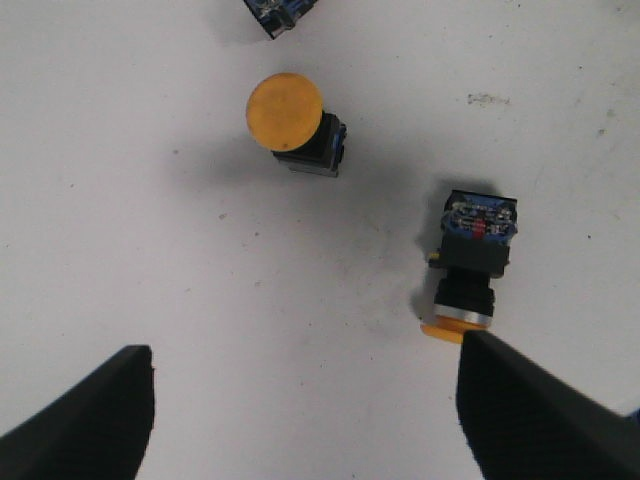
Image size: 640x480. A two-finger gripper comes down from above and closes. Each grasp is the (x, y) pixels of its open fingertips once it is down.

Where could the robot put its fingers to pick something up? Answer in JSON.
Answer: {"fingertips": [[256, 166], [341, 89]]}

